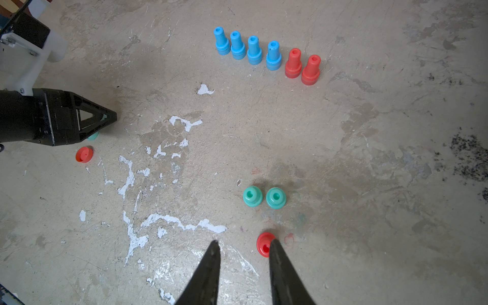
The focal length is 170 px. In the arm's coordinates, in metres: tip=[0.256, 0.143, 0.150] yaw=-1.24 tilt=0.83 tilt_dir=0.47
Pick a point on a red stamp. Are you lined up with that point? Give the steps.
Red stamp: at (262, 243)
Where the gripper would land if it went straight down: (259, 234)
Offset right in the picture ≈ 0.004 m
Offset up in the picture ≈ -0.007 m
Picture right, in the arm's axes = (cos(yaw), sin(yaw)) = (cos(-1.24), sin(-1.24)) = (0.325, -0.946)
Picture up, in the arm's axes = (-sin(yaw), cos(yaw)) = (0.946, 0.325)
Move = offset right * picture right + offset up * picture up = 0.004 * (0.325, -0.946) + (-0.007) * (0.946, 0.325) = (-0.005, -0.006) m
New position = tip + move = (0.256, 0.143) + (-0.005, -0.006) = (0.251, 0.137) m
Length of the move = sqrt((-0.005)^2 + (-0.006)^2) = 0.008 m
Lined up (within 0.02 m)? 0.008 < 0.02, so yes
